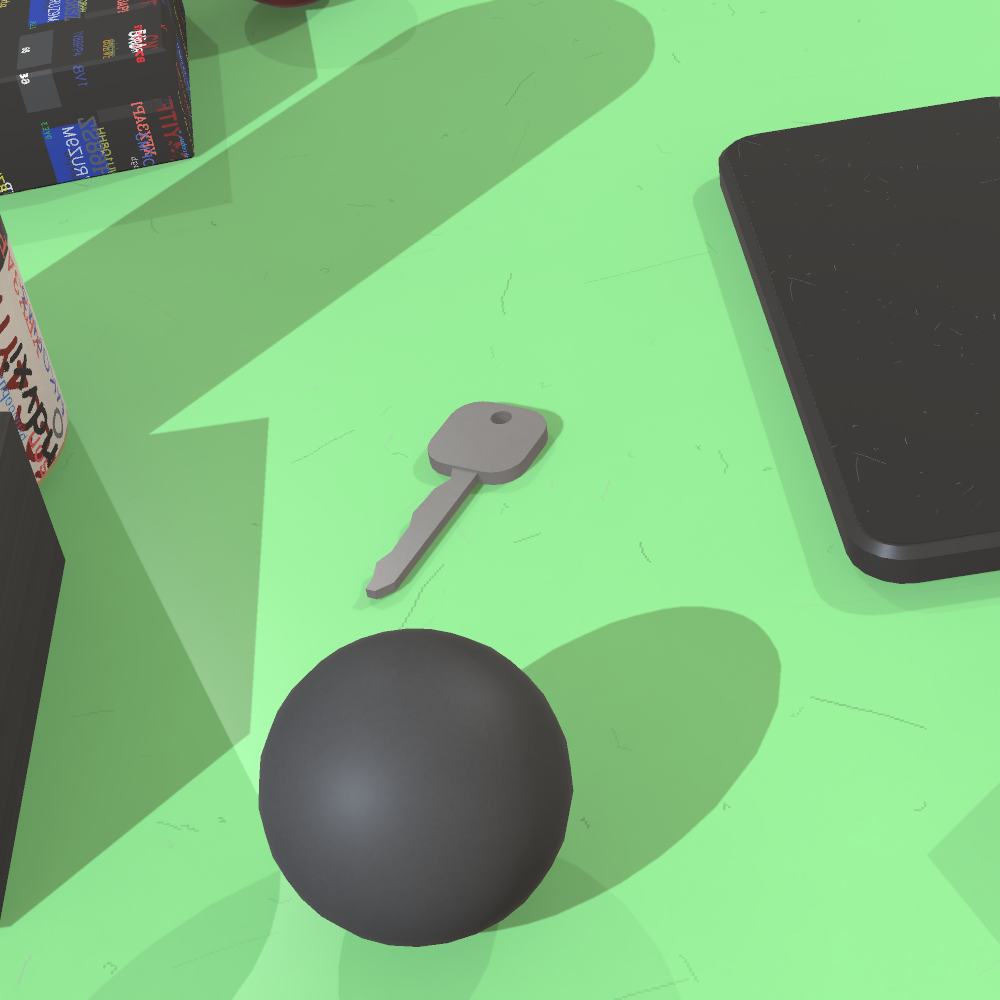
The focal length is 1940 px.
### In this picture, how far from the camera is pixel [136, 763]?
30.5 cm.

### How far away does pixel [398, 684] sit from the point where this was shot?
24.9 cm.

### Has pixel [0, 51] got more than 19 cm of space between it and the camera?
Yep.

### How far away does the key located at [469, 461] sit from the point where this was shot?
34.9 cm.

